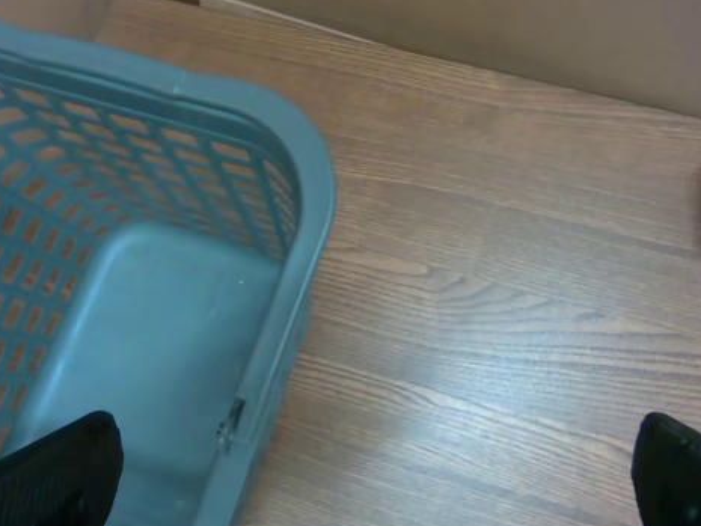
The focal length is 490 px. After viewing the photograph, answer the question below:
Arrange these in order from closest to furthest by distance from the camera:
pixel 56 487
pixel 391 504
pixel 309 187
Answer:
pixel 56 487
pixel 309 187
pixel 391 504

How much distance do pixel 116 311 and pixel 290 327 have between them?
35.5 cm

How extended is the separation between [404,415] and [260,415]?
29.0 cm

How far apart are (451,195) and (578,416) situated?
26.2 centimetres

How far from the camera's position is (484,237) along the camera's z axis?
0.524 metres

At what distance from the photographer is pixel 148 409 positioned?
1.594 ft

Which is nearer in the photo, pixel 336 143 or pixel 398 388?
pixel 398 388

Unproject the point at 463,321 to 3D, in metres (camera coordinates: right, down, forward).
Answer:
(0.117, 0.061, 0.502)

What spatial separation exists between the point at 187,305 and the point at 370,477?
0.251 meters

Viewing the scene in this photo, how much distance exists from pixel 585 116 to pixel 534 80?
7.4 centimetres

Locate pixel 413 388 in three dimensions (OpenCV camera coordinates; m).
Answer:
(0.064, 0.125, 0.487)

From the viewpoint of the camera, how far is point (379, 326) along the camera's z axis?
50.6 cm

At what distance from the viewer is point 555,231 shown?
1.710 feet

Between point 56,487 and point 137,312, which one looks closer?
point 56,487

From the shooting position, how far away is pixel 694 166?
1.740 feet

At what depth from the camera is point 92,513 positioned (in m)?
0.076

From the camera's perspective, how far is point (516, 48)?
21.71 inches

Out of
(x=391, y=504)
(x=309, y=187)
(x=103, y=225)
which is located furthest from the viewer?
(x=103, y=225)

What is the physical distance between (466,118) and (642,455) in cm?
53.3

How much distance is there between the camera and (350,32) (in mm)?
619

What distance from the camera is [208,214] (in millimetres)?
441

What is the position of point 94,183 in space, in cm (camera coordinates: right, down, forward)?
(-22.1, -6.9, 43.1)

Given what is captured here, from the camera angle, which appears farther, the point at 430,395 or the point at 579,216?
the point at 579,216
